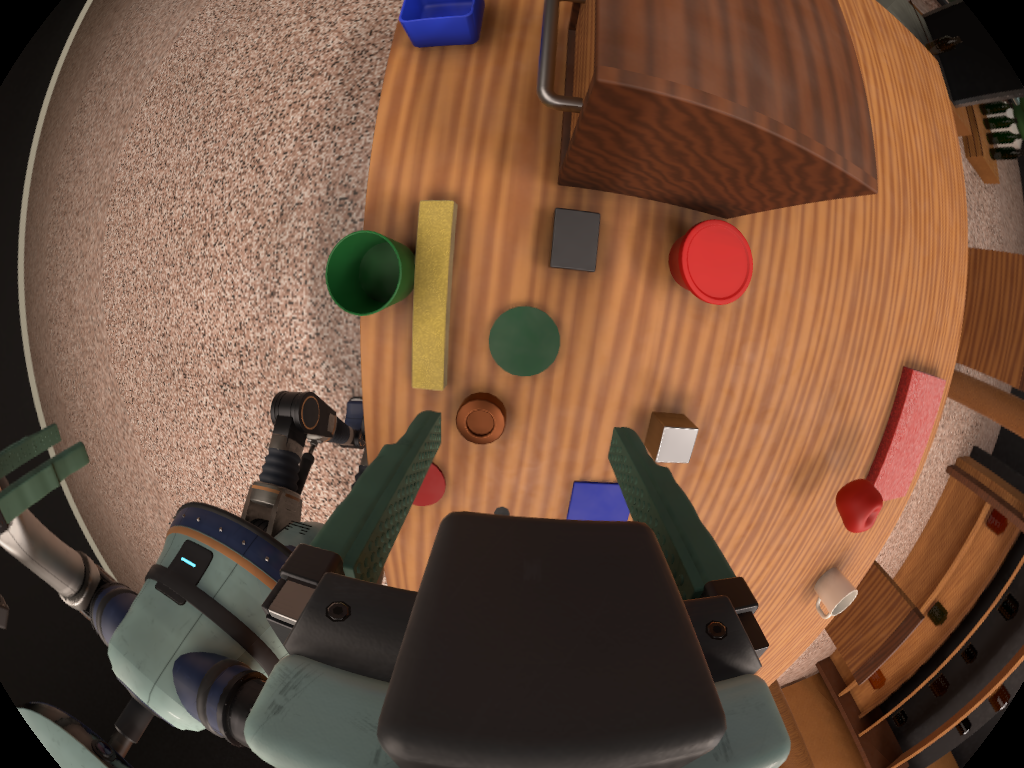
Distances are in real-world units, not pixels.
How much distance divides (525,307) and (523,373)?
0.071 metres

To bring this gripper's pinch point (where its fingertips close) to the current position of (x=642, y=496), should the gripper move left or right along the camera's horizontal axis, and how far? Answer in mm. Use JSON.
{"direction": "right", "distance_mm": 39}

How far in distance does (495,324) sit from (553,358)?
71 millimetres

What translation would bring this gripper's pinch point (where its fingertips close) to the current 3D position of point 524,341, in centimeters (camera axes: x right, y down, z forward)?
(0.6, -6.9, 20.7)

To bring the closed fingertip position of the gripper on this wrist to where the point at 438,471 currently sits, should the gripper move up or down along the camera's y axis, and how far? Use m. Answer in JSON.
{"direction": "down", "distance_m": 0.084}

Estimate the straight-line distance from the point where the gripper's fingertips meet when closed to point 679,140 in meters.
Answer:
0.199

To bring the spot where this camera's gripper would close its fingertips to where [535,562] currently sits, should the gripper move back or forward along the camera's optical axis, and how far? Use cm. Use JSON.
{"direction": "back", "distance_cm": 12.8}

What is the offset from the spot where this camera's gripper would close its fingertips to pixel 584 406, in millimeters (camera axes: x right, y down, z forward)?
(76, 1, 234)

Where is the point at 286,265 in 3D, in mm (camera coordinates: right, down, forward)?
(-849, -446, 1108)

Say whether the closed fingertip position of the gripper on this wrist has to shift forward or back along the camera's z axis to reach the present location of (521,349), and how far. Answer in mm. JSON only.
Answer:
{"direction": "forward", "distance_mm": 210}

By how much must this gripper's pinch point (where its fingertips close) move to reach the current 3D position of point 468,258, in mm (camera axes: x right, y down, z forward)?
(-53, -156, 190)

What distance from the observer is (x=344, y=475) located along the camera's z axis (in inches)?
53.64

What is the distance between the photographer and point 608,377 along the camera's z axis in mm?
390

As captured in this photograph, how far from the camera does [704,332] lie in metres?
0.369

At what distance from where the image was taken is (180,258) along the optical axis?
1090 millimetres

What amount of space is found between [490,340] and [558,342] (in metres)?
0.072

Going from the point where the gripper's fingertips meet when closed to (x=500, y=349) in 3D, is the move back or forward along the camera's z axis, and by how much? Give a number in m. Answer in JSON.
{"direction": "forward", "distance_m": 0.211}

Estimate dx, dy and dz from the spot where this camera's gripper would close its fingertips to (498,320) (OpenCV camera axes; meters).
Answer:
(-0.021, -0.091, 0.202)

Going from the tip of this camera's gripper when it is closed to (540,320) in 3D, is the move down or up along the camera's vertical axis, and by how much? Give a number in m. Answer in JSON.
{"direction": "up", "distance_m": 0.091}

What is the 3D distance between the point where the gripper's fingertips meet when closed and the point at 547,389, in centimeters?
23.3
